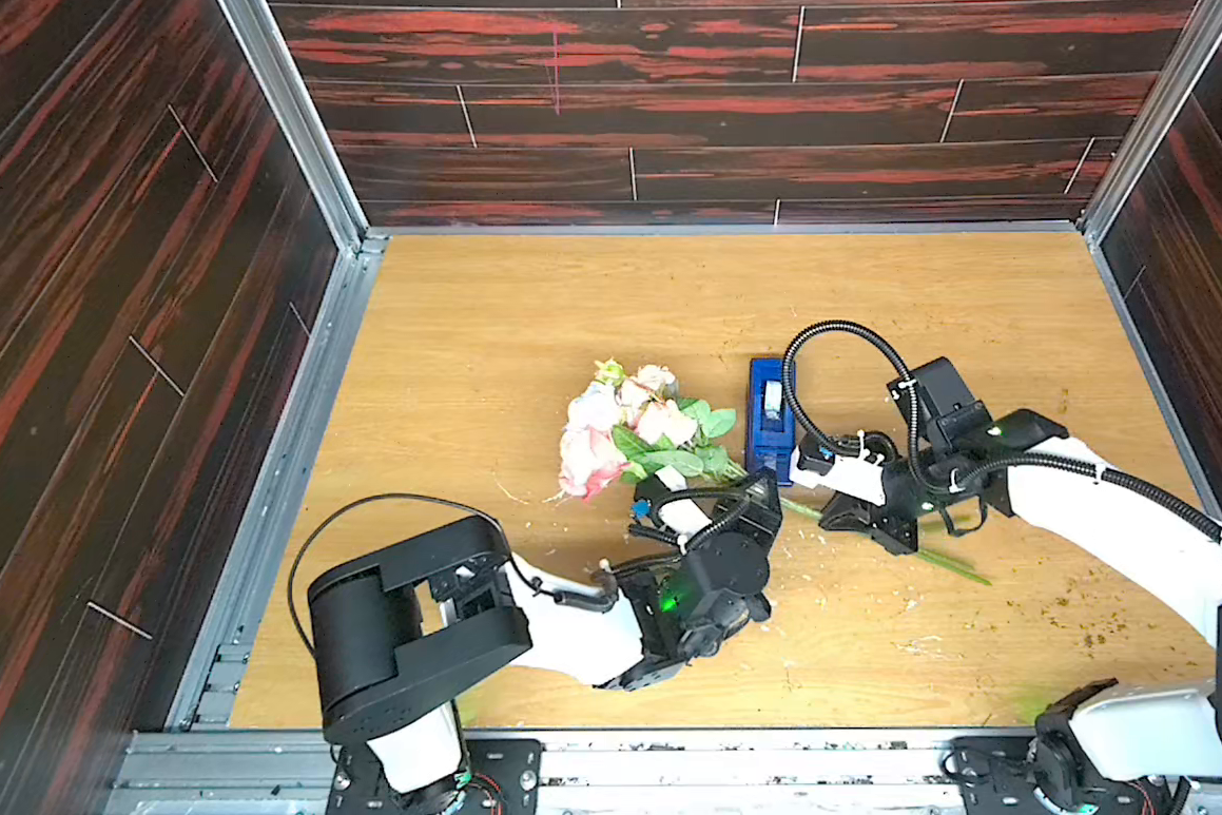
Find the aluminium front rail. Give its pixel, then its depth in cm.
(793, 802), 74.4 cm
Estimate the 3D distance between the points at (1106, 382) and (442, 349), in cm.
91.5
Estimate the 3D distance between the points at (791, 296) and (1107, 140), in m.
0.509
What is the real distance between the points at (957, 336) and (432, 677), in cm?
85.7
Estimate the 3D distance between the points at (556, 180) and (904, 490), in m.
0.698
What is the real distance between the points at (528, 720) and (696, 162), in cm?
74.5
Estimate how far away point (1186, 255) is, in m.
1.026
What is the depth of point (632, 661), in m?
0.619
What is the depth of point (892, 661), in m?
0.829
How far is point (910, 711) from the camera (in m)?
0.799
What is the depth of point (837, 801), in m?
0.743
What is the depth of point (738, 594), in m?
0.625
